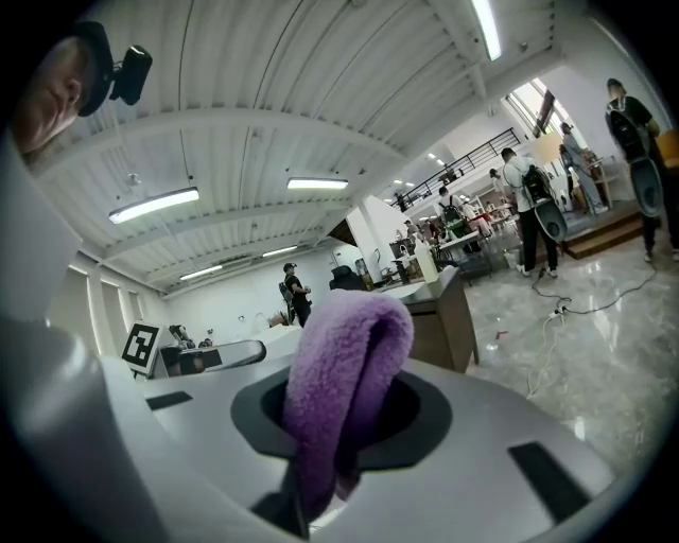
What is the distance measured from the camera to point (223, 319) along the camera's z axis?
4646mm

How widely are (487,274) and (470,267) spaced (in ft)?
1.11

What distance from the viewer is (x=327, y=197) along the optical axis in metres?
3.85

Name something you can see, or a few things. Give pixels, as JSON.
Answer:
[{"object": "cloth", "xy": [344, 371]}]

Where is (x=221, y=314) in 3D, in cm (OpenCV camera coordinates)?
(-418.7, 144.2, 464.8)

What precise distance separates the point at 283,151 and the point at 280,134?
12.44 inches

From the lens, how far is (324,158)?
7.899 ft

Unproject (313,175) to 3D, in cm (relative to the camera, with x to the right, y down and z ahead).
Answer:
(-56.5, -184.1, 275.2)

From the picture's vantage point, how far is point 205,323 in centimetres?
431.1

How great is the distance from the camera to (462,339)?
766mm

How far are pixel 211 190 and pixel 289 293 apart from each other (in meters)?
2.36

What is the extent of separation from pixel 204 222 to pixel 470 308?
14.541 ft

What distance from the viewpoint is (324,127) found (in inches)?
65.67

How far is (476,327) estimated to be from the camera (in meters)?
1.35

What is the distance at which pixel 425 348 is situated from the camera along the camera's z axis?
30.73 inches

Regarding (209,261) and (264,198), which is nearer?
(264,198)

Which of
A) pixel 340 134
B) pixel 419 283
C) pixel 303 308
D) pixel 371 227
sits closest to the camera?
pixel 419 283

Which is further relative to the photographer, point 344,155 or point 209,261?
point 209,261
